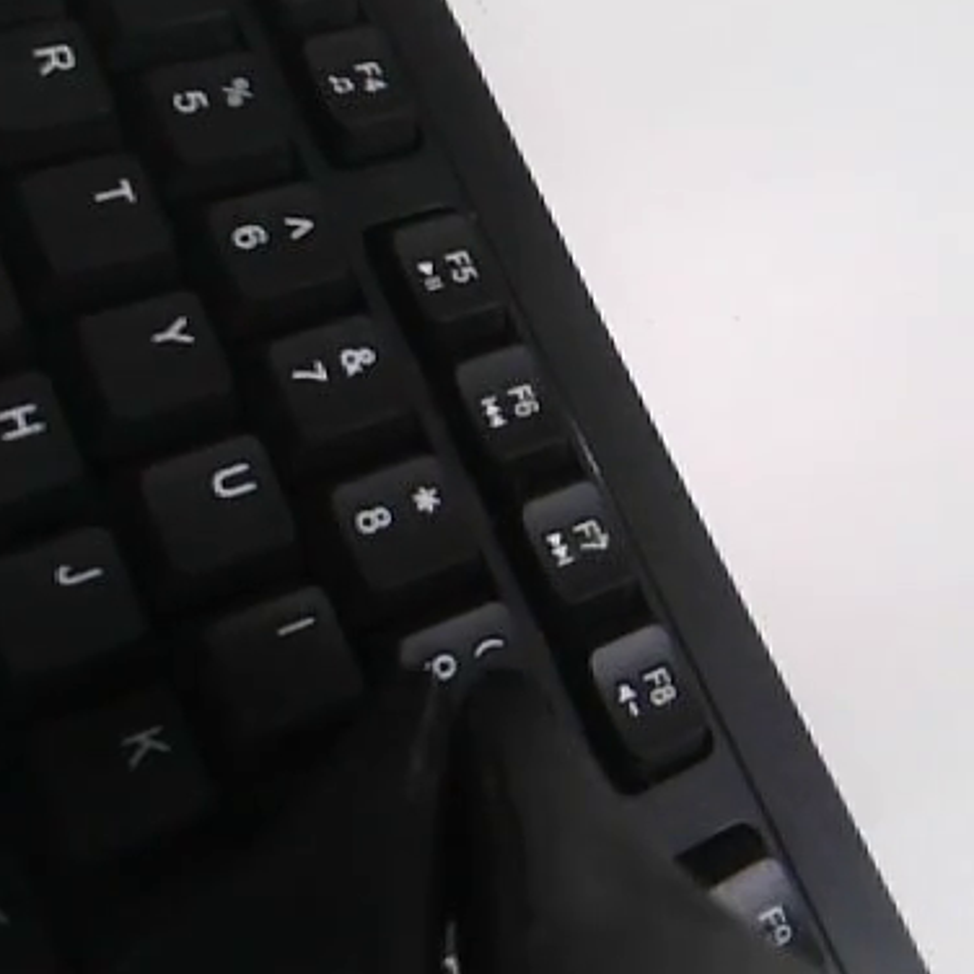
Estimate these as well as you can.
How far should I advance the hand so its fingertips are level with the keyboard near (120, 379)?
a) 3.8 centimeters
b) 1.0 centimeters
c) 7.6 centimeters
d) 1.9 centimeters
a) 3.8 centimeters

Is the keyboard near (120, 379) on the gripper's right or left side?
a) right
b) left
b) left

